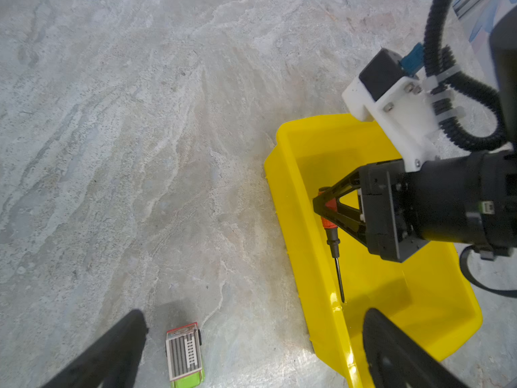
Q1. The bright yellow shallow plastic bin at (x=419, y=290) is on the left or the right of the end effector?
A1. right

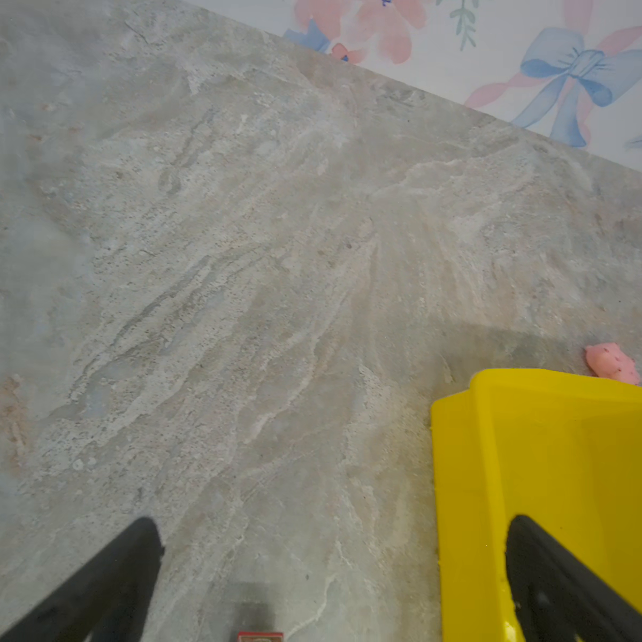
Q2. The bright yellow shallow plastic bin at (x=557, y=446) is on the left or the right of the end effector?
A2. right

